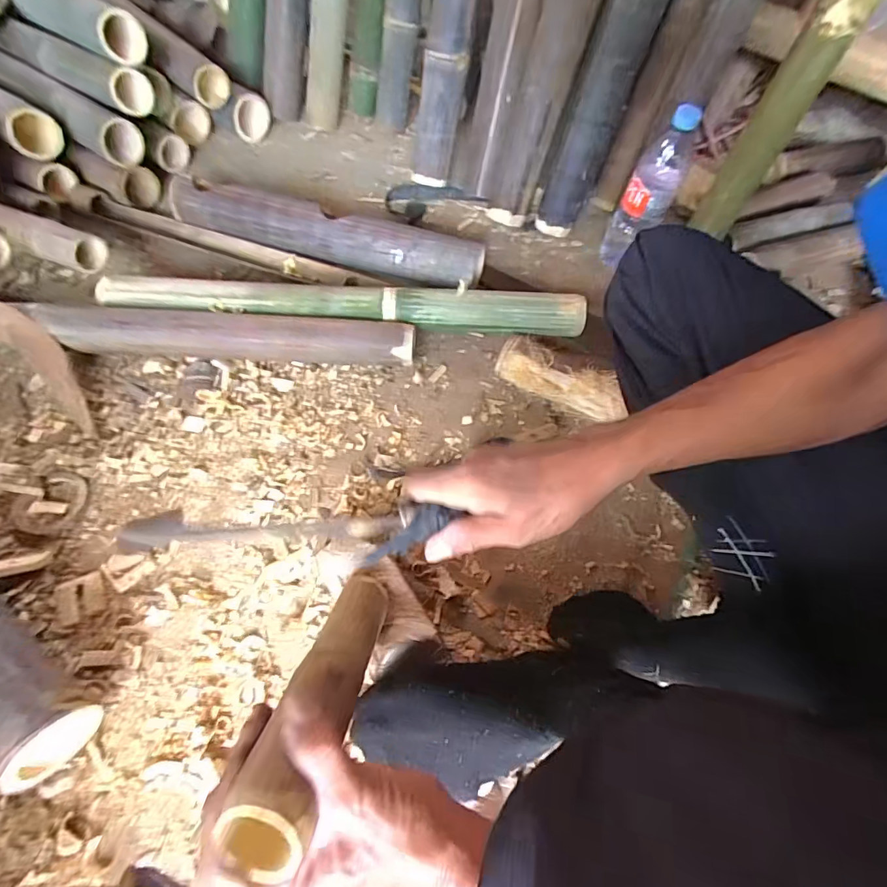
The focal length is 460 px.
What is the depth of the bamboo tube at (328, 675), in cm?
35.2
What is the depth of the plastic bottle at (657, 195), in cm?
69.8
